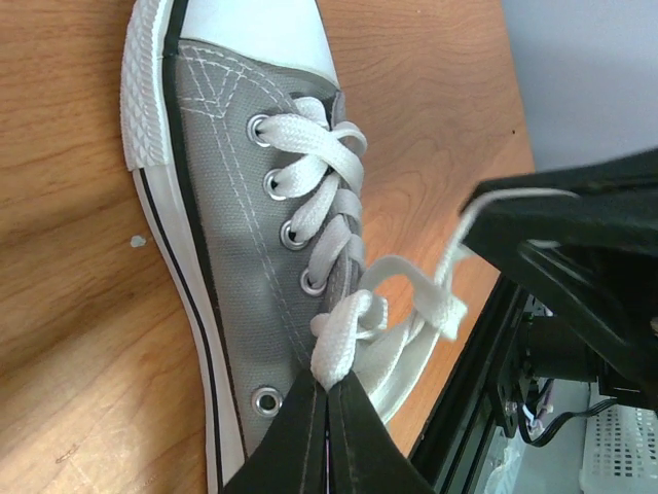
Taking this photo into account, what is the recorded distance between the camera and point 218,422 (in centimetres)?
13.4

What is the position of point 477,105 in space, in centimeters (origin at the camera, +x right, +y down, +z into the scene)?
(15.3, -14.5, 40.3)

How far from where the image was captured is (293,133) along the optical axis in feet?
0.379

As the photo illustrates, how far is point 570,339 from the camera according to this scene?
1.238ft

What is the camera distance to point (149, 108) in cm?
11.3

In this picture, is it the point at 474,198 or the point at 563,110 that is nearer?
the point at 474,198

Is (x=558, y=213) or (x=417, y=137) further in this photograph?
(x=417, y=137)

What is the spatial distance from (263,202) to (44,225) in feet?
0.199

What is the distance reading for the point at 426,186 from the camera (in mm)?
296

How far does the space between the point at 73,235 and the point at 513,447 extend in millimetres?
422

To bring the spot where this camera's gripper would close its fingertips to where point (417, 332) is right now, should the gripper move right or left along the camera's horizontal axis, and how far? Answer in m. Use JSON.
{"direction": "right", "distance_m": 0.026}

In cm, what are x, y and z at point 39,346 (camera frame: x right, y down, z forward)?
(-7.7, 2.6, 10.7)

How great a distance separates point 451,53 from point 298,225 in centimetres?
31.9

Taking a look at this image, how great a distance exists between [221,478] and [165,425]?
2.6cm

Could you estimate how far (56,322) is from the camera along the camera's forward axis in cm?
11.1

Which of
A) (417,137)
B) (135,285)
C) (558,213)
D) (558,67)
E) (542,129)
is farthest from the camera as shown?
(542,129)

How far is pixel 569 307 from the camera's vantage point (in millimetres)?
118

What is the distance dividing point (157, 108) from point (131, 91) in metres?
0.011

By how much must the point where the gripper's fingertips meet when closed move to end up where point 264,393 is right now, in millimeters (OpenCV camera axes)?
(-18, 7, 19)

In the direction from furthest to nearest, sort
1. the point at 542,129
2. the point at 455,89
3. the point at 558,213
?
the point at 542,129, the point at 455,89, the point at 558,213

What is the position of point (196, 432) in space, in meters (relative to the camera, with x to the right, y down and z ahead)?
(-0.045, 0.065, 0.141)

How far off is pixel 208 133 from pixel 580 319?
0.121 m

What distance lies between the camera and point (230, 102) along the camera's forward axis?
4.42 inches

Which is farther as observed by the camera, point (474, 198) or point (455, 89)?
point (455, 89)

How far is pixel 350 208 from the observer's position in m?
0.126

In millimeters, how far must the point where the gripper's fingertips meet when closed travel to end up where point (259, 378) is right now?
28

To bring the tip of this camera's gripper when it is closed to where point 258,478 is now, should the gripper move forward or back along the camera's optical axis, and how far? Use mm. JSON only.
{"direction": "back", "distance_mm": 43}
